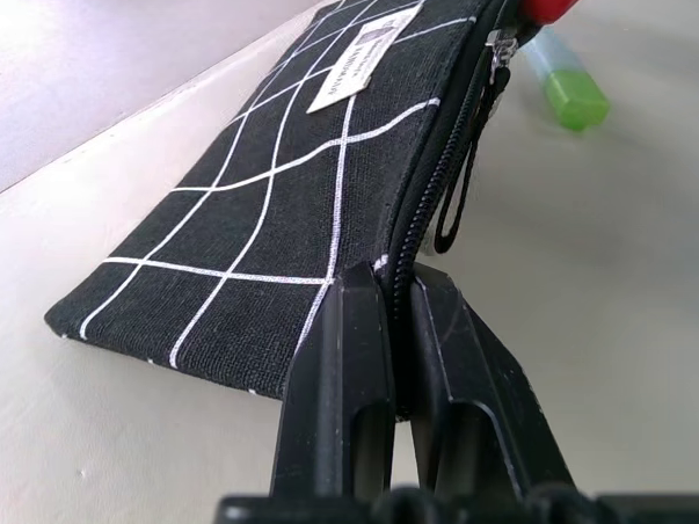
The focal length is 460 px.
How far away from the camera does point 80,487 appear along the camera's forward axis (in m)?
0.117

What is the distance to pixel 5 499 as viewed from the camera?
112mm

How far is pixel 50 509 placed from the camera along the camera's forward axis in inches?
4.43

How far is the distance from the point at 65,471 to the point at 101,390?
0.022m

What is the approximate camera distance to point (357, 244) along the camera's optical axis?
0.111m

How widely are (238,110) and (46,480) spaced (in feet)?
0.544

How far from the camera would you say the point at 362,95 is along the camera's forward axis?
0.470 feet

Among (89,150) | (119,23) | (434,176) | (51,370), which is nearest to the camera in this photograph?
(434,176)

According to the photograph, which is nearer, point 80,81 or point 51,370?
point 51,370

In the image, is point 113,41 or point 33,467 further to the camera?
point 113,41

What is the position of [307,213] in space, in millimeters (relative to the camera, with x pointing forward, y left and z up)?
(131, 12, 14)

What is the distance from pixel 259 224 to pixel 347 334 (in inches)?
3.22

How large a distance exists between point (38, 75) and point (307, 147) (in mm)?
147

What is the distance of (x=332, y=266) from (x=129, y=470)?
7.7cm

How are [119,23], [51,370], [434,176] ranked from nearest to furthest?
[434,176] → [51,370] → [119,23]

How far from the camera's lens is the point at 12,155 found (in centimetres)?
17.5

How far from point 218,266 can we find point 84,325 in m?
0.046

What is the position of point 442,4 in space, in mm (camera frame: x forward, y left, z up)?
(156, -32, 90)

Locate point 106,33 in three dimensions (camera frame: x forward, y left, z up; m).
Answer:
(0.234, 0.127, 0.120)

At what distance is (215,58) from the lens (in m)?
0.242

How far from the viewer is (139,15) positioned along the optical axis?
25.0 cm

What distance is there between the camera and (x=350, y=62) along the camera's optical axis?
0.545ft

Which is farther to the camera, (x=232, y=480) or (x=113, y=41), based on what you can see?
(x=113, y=41)
